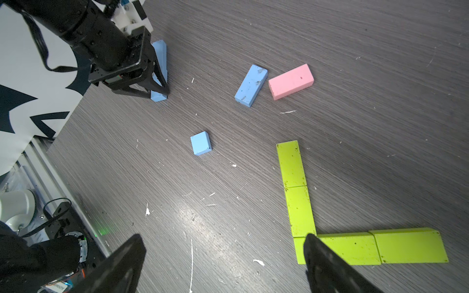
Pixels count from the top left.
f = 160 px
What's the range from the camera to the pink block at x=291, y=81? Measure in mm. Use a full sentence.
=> From where the picture was taken, the pink block at x=291, y=81 is about 250 millimetres away.
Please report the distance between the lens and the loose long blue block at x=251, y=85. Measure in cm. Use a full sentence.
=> The range from the camera to the loose long blue block at x=251, y=85 is 26.8 centimetres.
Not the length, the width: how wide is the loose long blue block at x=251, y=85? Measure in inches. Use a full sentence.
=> Measured across, the loose long blue block at x=251, y=85 comes to 1.2 inches.
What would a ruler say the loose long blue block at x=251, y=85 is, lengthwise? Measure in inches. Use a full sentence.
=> Lengthwise, the loose long blue block at x=251, y=85 comes in at around 2.5 inches.
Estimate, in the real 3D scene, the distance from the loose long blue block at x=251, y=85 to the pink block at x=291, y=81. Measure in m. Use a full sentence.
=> The Euclidean distance from the loose long blue block at x=251, y=85 to the pink block at x=291, y=81 measures 0.061 metres.
